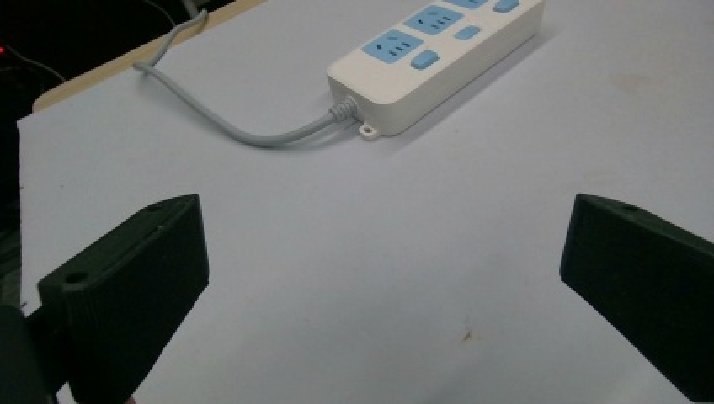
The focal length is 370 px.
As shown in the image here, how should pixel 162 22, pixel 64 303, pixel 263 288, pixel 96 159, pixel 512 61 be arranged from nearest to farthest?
pixel 64 303, pixel 263 288, pixel 512 61, pixel 96 159, pixel 162 22

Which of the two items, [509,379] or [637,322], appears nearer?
[637,322]

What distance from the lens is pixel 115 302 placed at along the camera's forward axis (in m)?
0.061

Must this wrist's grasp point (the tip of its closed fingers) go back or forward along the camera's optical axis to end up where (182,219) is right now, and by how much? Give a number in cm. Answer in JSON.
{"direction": "back", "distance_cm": 3.2}

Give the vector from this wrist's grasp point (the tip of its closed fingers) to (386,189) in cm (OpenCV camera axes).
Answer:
(0.8, -1.4, 10.9)

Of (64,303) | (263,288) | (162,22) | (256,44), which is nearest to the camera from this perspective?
(64,303)

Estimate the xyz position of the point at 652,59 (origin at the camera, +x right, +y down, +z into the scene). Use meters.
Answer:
(0.196, -0.094, 0.239)

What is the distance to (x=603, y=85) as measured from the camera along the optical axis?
0.234 meters

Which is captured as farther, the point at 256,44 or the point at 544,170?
the point at 256,44

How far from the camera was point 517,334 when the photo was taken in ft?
0.518

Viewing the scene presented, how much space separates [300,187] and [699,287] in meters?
0.198

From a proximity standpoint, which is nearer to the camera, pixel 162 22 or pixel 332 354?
pixel 332 354

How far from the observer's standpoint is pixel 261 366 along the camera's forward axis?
17.1 cm

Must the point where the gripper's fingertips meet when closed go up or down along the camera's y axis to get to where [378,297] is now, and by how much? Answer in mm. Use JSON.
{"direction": "down", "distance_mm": 41}

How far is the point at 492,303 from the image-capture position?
16.8cm

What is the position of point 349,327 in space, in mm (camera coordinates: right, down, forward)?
(-3, 60, 174)

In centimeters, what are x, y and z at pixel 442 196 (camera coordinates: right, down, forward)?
(5.0, -0.3, 21.0)

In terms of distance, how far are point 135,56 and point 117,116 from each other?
0.161 metres

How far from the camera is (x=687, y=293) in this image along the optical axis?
6.5cm

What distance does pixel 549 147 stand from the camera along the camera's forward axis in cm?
21.4

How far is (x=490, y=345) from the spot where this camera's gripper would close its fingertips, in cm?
8.6

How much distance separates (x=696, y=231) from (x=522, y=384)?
0.109m

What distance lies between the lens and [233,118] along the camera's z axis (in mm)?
296

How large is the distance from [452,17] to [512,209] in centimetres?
16.1

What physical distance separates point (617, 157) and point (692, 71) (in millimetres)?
91

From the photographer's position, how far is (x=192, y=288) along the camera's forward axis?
0.085 m

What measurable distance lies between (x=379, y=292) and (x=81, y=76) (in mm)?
475
